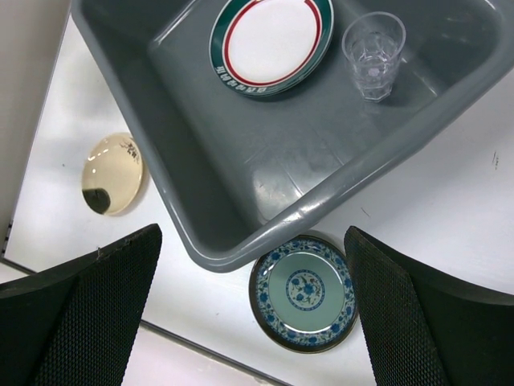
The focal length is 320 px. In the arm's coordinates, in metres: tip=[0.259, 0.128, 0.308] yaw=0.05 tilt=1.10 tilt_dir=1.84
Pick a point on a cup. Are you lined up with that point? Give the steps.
Cup: pixel (373, 39)
Where the gripper would land if lowered vertically: (349, 242)
Gap right in the image ≈ 0.051 m
Gap up in the image ≈ 0.226 m
Image right, in the arm's axes = (cos(yaw), sin(yaw)) = (cos(0.05), sin(0.05)) = (0.999, 0.050)
Image up, in the arm's axes = (-sin(yaw), cos(yaw)) = (-0.050, 0.999)
Move = gap right × image right + gap up × image up = 0.051 × (0.999, 0.050) + 0.226 × (-0.050, 0.999) = (0.040, 0.228) m
Goal = tip + move = (0.259, 0.128) + (0.040, 0.228) = (0.299, 0.356) m
Distance to move = √(0.040² + 0.228²) = 0.231 m
Lined up (within 0.02 m)? 0.231 ≥ 0.02, so no
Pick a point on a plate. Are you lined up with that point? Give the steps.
Plate: pixel (268, 43)
Where the gripper would land if lowered vertically: (349, 242)
Gap right in the image ≈ -0.106 m
Gap up in the image ≈ 0.306 m
Image right, in the arm's axes = (cos(yaw), sin(yaw)) = (cos(0.05), sin(0.05)) = (0.999, 0.050)
Image up, in the arm's axes = (-sin(yaw), cos(yaw)) = (-0.050, 0.999)
Move = gap right × image right + gap up × image up = -0.106 × (0.999, 0.050) + 0.306 × (-0.050, 0.999) = (-0.121, 0.300) m
Goal = tip + move = (0.259, 0.128) + (-0.121, 0.300) = (0.138, 0.428) m
Distance to move = √((-0.121)² + 0.300²) = 0.323 m
Lined up (within 0.02 m)? 0.323 ≥ 0.02, so no
